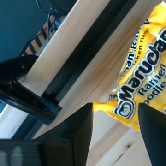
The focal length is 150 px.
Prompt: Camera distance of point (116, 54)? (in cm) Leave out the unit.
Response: 16.0

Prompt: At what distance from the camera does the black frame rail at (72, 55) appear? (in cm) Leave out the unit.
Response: 15.2

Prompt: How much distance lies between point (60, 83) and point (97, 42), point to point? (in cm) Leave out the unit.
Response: 5.6

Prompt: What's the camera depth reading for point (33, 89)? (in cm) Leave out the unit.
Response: 16.7

